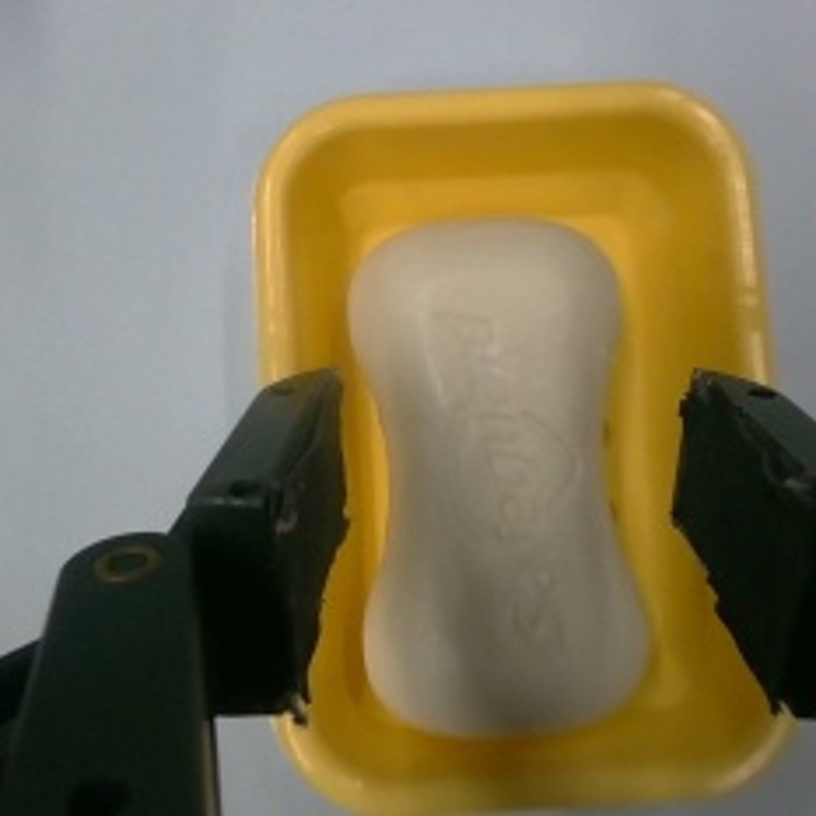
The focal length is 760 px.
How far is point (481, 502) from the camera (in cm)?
12.7
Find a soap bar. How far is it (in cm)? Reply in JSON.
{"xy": [506, 632], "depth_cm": 12.6}
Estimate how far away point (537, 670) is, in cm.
12.6
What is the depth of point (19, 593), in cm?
16.6
